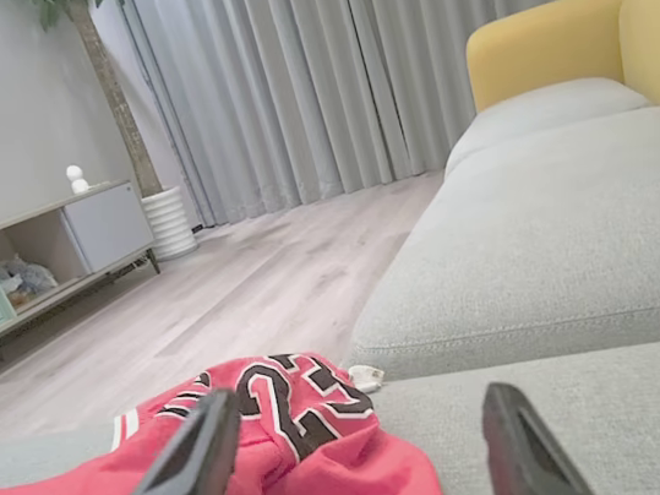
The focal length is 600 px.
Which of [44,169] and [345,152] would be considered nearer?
[44,169]

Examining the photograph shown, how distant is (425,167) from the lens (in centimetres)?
373.7

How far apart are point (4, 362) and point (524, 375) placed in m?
2.50

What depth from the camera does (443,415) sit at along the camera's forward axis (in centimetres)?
35.7

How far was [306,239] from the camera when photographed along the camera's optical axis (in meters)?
2.94

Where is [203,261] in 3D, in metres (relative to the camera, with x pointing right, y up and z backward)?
(-0.643, -0.079, -3.153)

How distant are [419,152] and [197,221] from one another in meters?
1.59

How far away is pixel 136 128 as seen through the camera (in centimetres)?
347.7

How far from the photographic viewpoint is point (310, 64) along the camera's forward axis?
3782mm

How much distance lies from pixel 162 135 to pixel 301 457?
405.6 cm

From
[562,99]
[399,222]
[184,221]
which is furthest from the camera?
[184,221]

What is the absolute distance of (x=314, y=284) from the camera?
7.031 feet

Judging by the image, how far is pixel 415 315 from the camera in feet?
2.06

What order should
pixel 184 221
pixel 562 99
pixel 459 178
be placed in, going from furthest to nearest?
1. pixel 184 221
2. pixel 562 99
3. pixel 459 178

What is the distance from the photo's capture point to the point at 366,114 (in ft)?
12.35

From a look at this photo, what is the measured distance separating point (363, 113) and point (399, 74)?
30.1 centimetres

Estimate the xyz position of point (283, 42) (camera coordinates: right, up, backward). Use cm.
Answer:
(-26.6, 117.3, -379.3)

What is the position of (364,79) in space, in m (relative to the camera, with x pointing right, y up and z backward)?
(0.203, 0.955, -3.716)

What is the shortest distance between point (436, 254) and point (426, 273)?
0.06 meters

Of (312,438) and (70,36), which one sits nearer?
(312,438)

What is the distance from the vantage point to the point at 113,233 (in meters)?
2.93

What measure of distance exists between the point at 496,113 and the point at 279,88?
6.239 ft
